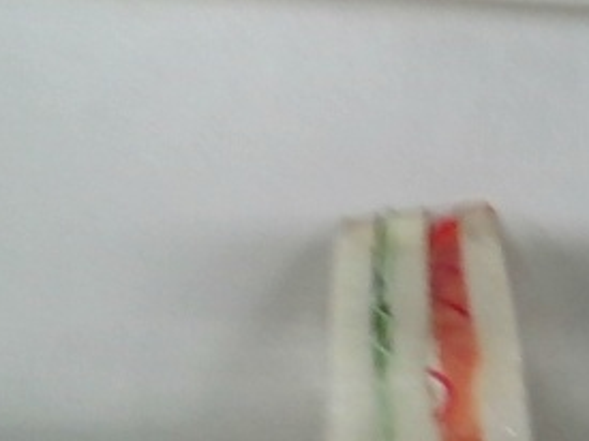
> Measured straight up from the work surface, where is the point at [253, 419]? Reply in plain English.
The point at [253, 419] is 0.000 metres above the work surface.
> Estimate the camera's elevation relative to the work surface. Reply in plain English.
The lens's height over the work surface is 0.256 metres.
